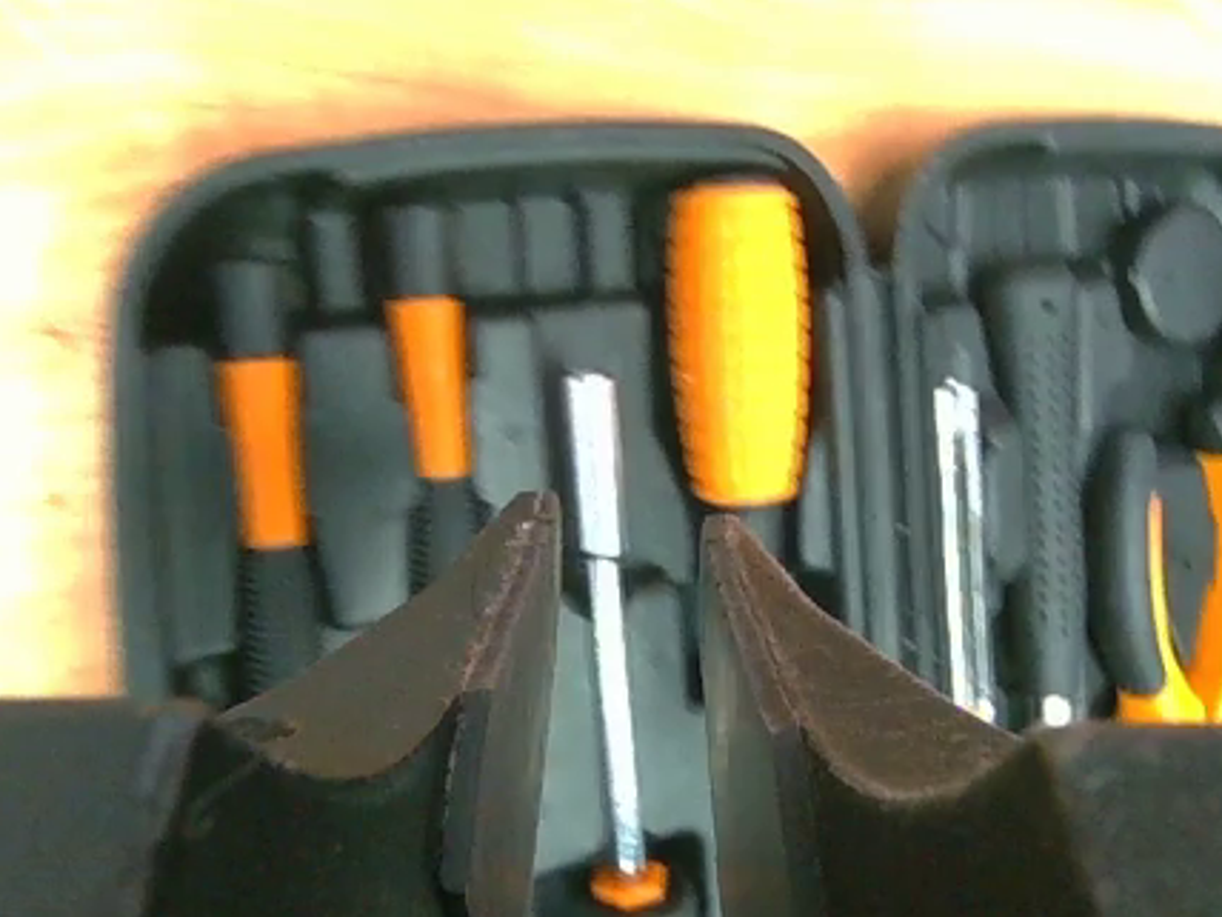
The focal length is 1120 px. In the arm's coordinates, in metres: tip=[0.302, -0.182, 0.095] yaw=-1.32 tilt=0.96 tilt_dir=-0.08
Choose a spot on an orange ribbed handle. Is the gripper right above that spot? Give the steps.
Orange ribbed handle: pixel (738, 284)
Going straight down, the gripper lands at: (490, 496)
Offset right in the image ≈ 0.046 m
Offset up in the image ≈ 0.041 m
Image right, in the arm's axes = (cos(yaw), sin(yaw)) = (cos(-1.32), sin(-1.32)) = (0.248, -0.969)
Image up, in the arm's axes = (-sin(yaw), cos(yaw)) = (0.969, 0.248)
Move = offset right × image right + offset up × image up = 0.046 × (0.248, -0.969) + 0.041 × (0.969, 0.248) = (0.051, -0.034) m
Target = tip + move = (0.302, -0.182) + (0.051, -0.034) = (0.353, -0.216) m
Distance to move = √(0.051² + (-0.034)²) = 0.061 m
Lined up (within 0.02 m)? 0.061 ≥ 0.02, so no
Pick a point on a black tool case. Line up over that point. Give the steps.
Black tool case: pixel (1174, 235)
Going straight down, the gripper lands at: (490, 496)
Offset right in the image ≈ 0.183 m
Offset up in the image ≈ 0.065 m
Image right, in the arm's axes = (cos(yaw), sin(yaw)) = (cos(-1.32), sin(-1.32)) = (0.248, -0.969)
Image up, in the arm's axes = (-sin(yaw), cos(yaw)) = (0.969, 0.248)
Move = offset right × image right + offset up × image up = 0.183 × (0.248, -0.969) + 0.065 × (0.969, 0.248) = (0.108, -0.161) m
Target = tip + move = (0.302, -0.182) + (0.108, -0.161) = (0.410, -0.343) m
Distance to move = √(0.108² + (-0.161)²) = 0.194 m
Already lined up (within 0.02 m)? 0.194 ≥ 0.02, so no
